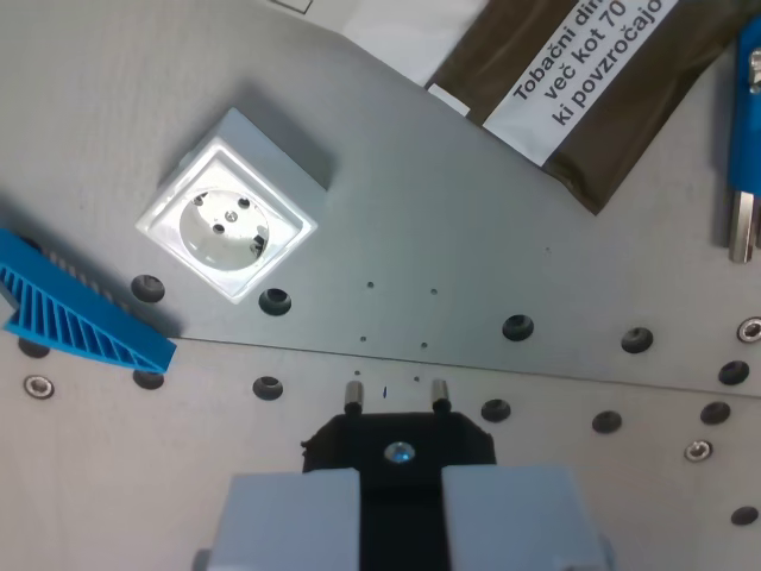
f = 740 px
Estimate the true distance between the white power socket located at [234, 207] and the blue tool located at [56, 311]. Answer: Approximately 10.7 cm.
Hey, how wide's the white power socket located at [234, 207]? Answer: Approximately 6.1 cm.
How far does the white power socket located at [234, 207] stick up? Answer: Approximately 5.0 cm.
